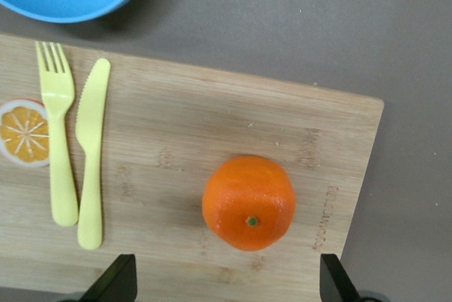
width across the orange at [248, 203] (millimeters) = 70
